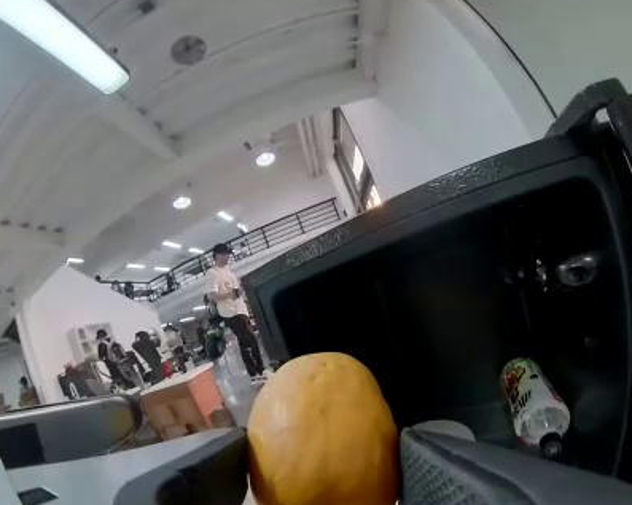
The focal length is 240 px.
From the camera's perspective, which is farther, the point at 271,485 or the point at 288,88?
the point at 288,88

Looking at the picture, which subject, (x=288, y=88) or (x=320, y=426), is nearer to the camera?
(x=320, y=426)

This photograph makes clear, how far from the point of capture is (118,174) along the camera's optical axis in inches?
87.92

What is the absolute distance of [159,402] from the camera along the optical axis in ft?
5.469

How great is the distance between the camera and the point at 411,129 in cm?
200.6

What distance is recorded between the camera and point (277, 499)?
2.23 inches

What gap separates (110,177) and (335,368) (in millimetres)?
3194

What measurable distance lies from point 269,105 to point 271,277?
2.607m

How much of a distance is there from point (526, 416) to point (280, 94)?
2.901m

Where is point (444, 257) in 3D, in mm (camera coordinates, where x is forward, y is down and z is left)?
(460, 2, -260)

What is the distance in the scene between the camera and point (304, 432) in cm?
7.0

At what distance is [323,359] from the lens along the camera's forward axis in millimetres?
98

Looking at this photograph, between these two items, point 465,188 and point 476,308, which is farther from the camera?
point 476,308

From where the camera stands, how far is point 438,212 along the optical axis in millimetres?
190

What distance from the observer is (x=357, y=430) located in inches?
2.84

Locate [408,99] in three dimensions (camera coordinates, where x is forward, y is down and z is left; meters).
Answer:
(1.859, -1.291, -0.739)

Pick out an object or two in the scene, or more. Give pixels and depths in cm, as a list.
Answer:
- round yellow-orange fruit (322, 448): 6.6 cm
- can (535, 400): 23.9 cm

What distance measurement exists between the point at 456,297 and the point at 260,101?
8.701 ft
